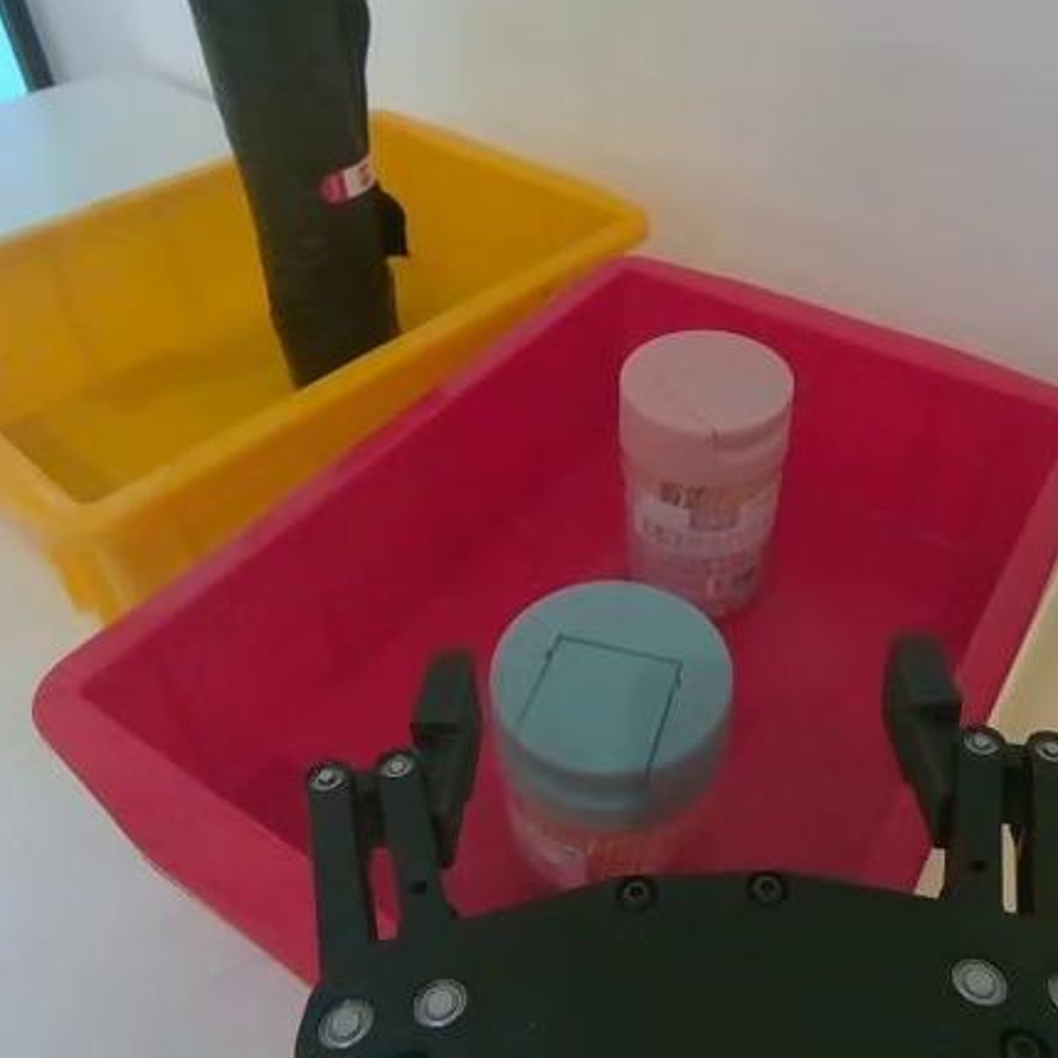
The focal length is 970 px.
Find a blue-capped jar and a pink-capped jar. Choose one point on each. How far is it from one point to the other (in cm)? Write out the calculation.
Blue-capped jar: at (612, 726), depth ≈ 18.4 cm
Pink-capped jar: at (706, 469), depth ≈ 26.1 cm
Offset in the image plane ≈ 5.3 cm
Depth offset = 26.1 − 18.4 = 7.7 cm
Distance = √(offset in the image plane² + depth offset²) = √(5.3² + 7.7²) = 9.3 cm
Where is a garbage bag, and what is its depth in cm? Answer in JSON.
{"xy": [302, 156], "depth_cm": 31.9}
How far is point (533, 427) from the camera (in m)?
0.327
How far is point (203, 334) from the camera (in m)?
0.416
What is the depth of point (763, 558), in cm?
30.3
